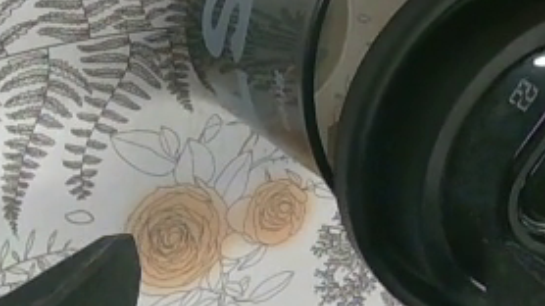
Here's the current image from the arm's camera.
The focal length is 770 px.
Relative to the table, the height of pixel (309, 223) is 0.0 centimeters.
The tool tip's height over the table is 11.7 centimeters.
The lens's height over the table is 22.9 centimeters.
